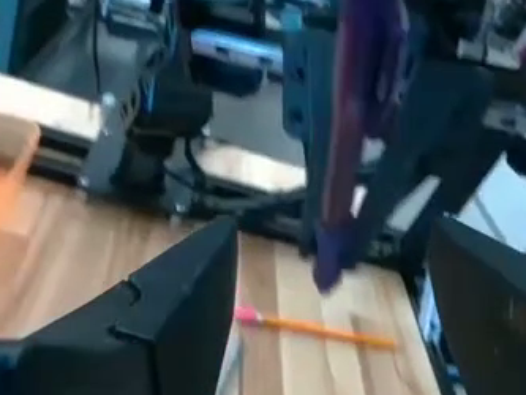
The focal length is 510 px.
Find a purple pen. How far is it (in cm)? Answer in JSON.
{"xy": [371, 16], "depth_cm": 11.3}
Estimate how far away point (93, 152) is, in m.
0.597
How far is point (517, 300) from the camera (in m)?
0.073
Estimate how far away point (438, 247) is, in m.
0.100
